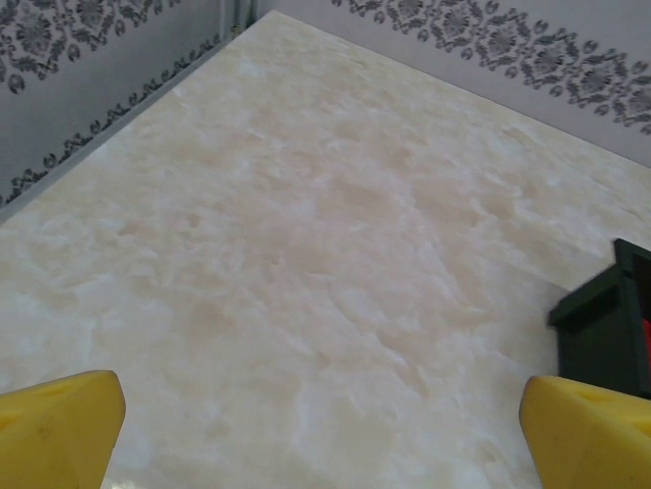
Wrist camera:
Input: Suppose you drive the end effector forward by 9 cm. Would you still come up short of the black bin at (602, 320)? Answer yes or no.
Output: Yes.
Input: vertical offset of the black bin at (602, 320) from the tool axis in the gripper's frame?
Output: 9.3 cm down.
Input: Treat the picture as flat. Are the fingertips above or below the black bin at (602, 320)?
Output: Below.
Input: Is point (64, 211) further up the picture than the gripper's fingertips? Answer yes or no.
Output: Yes.
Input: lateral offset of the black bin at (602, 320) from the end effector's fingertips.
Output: 19.4 cm to the right.
